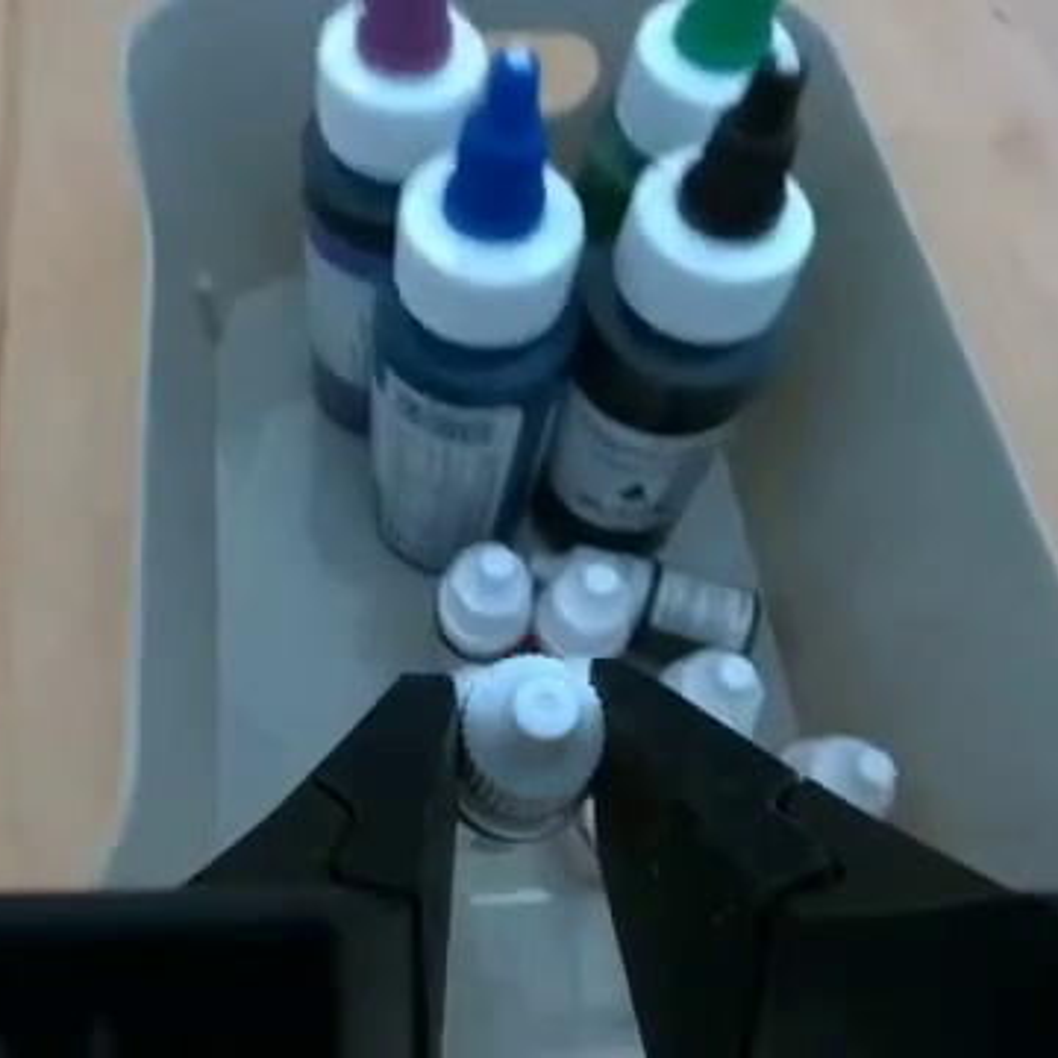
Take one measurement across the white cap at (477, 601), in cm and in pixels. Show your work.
True size ≈ 1.7 cm
Edge pixels: (439, 606), (530, 595)
Apparent size = sqrt((530 - 439)^2 + (606 - 595)^2) = 92 px
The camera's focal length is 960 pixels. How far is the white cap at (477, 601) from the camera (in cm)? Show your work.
Distance from the camera = focal length * true size / apparent size = 960 * 1.7 / 92 = 17.7 cm
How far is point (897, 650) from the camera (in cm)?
17.1
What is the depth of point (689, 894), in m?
0.070
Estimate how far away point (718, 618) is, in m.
0.197
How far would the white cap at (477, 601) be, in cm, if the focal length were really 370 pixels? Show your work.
Distance from the camera = focal length * true size / apparent size = 370 * 1.7 / 92 = 6.8 cm
